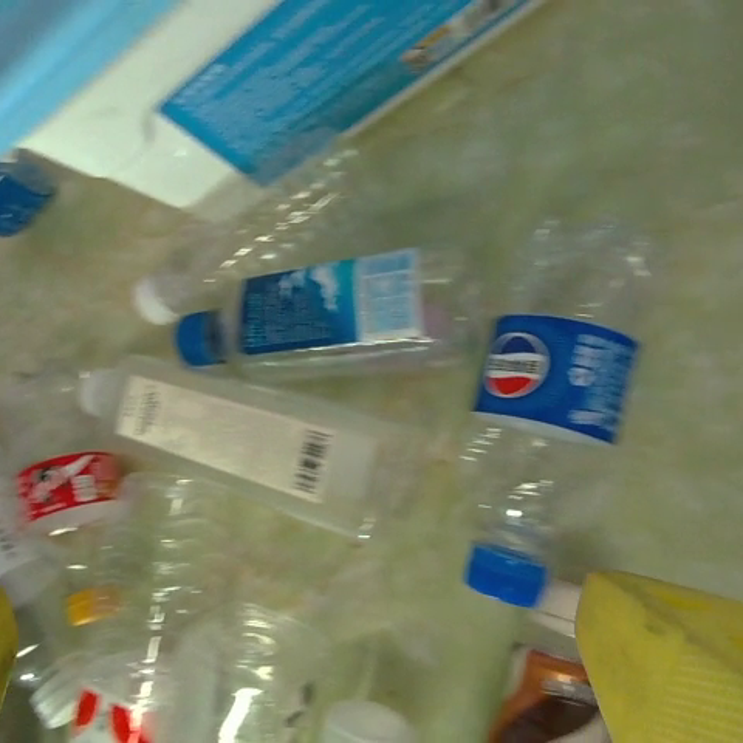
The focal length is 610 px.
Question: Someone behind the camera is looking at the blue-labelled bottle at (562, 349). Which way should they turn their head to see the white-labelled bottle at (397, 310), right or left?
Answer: Left.

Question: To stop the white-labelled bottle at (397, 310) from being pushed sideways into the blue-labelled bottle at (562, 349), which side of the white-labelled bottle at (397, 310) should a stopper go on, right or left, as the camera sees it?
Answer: Right.

